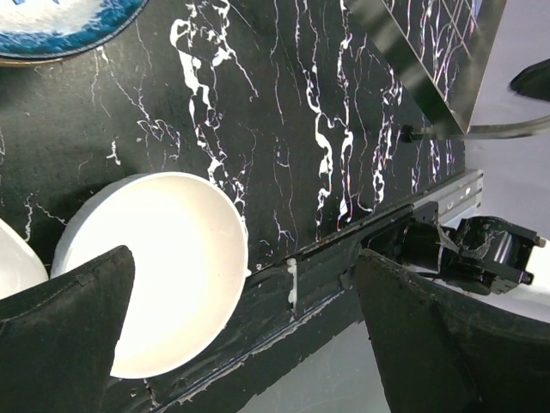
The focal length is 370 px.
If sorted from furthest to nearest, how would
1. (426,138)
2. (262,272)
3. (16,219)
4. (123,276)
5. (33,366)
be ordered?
(426,138) > (262,272) > (16,219) > (123,276) > (33,366)

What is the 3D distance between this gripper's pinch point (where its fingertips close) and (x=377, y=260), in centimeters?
5.2

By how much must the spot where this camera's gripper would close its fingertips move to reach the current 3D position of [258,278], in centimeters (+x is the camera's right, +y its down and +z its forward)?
(-0.4, 4.9, 20.5)

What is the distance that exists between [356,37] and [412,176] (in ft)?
0.737

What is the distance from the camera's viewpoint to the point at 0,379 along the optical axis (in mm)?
66

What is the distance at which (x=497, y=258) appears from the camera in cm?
42.8

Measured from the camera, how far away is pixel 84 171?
0.227 m

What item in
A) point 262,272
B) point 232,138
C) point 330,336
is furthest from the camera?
point 330,336

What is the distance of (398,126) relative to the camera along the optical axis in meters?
0.492

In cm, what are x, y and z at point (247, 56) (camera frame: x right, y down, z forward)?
(-2.3, -12.3, 30.4)

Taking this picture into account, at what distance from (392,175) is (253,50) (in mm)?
271

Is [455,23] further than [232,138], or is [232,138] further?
[455,23]

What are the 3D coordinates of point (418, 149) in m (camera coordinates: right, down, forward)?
(0.204, -0.081, 0.544)

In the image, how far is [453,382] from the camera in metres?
0.081

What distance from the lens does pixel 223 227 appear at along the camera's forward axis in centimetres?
23.9

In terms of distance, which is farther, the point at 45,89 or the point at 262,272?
the point at 262,272

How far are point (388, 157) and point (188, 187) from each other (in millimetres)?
337

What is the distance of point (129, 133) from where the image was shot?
24.4 centimetres

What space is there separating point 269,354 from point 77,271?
0.305 m

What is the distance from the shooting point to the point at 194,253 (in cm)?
24.9

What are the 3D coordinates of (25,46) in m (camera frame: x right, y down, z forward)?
(-0.088, -0.057, 0.125)

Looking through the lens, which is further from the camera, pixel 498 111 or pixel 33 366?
pixel 498 111

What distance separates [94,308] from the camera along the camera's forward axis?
0.354 ft

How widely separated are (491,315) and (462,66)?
510 millimetres

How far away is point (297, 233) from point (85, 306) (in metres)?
0.292

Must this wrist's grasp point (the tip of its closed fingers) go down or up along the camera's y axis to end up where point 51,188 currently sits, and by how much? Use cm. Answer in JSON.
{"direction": "up", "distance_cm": 3.0}

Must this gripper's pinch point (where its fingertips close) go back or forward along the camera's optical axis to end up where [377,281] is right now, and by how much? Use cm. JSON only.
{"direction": "back", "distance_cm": 2.2}
